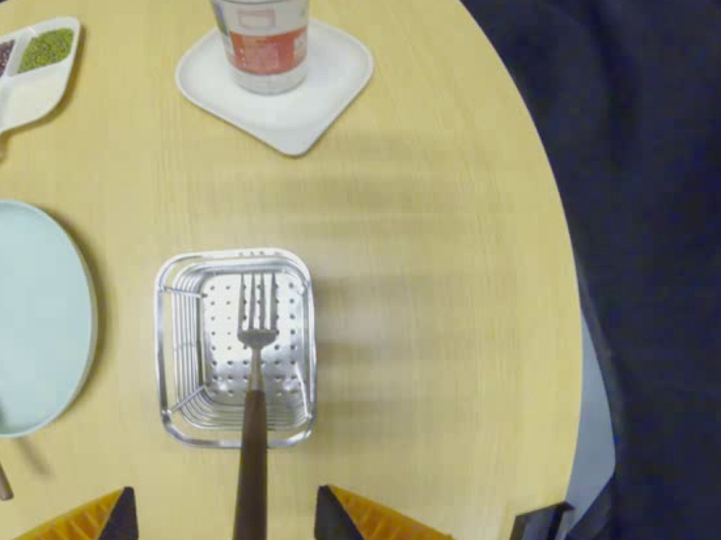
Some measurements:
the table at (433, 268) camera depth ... 12.1 inches
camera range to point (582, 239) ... 27.4 inches
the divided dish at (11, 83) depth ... 10.3 inches
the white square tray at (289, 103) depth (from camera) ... 12.1 inches
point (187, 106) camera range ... 11.7 inches
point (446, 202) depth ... 12.6 inches
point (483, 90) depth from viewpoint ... 13.8 inches
